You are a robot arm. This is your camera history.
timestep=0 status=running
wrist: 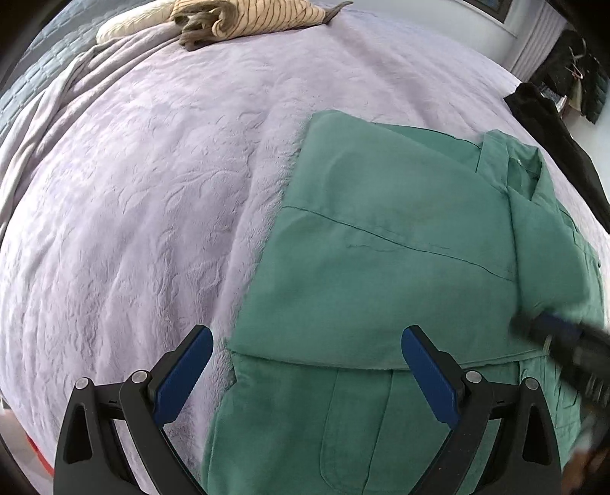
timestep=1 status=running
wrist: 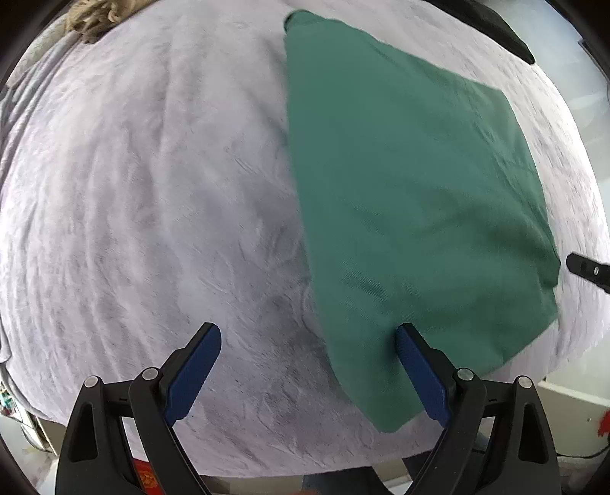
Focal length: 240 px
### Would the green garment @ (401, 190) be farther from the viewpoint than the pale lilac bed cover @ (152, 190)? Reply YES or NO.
NO.

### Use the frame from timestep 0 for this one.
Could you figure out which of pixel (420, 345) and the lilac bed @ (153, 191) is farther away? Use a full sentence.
Of pixel (420, 345) and the lilac bed @ (153, 191), the more distant from the viewpoint is the lilac bed @ (153, 191).

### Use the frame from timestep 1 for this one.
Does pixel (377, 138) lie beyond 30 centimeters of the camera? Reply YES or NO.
NO.

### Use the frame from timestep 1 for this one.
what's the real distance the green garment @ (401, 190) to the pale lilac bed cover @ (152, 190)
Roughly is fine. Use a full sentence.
The distance of the green garment @ (401, 190) from the pale lilac bed cover @ (152, 190) is about 19 centimeters.

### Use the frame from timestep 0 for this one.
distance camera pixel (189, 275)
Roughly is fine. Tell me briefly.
The distance between the lens and pixel (189, 275) is 14 centimeters.

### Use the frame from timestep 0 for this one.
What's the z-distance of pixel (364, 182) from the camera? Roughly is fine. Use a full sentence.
The estimated depth of pixel (364, 182) from the camera is 15 centimeters.

